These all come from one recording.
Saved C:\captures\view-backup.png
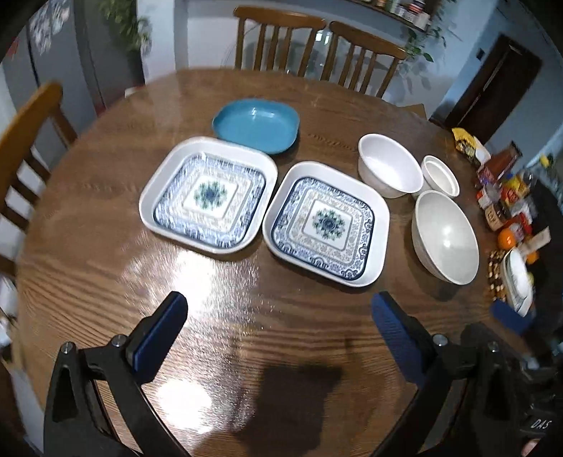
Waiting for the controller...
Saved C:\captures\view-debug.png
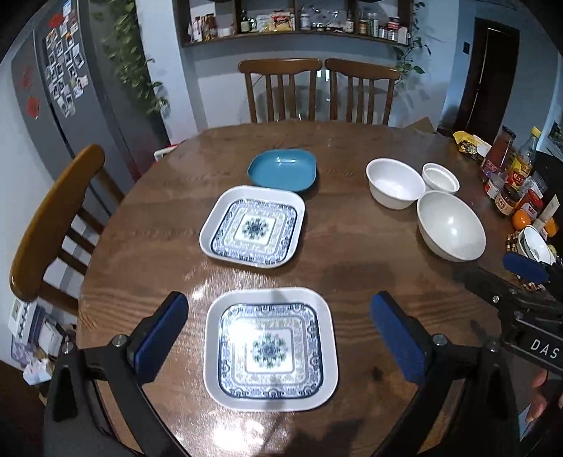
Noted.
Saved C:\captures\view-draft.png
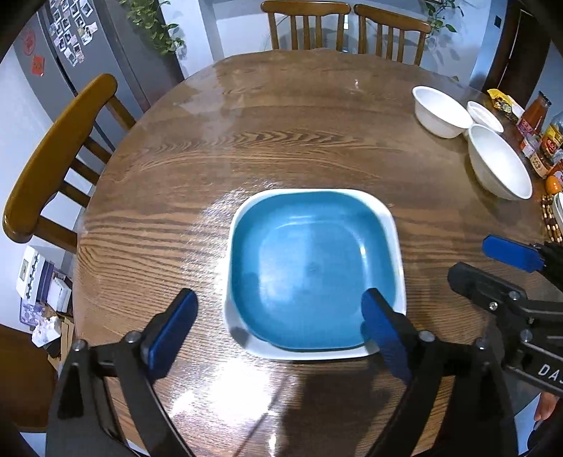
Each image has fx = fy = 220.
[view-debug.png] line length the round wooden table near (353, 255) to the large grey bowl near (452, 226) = 20.6 centimetres
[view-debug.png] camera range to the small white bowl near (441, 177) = 35.4 centimetres
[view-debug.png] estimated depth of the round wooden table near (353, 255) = 31.0 centimetres
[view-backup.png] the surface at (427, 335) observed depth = 6.7 centimetres
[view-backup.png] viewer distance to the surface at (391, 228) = 28.8 centimetres
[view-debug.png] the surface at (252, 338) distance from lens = 23.9 centimetres
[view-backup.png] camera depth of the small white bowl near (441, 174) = 30.8 centimetres
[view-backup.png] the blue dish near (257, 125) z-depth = 33.0 centimetres
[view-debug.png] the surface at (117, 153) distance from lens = 85.9 centimetres
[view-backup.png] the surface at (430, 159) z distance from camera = 30.2 centimetres
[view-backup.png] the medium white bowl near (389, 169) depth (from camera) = 33.2 centimetres
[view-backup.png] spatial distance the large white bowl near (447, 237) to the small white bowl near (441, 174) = 11.5 centimetres
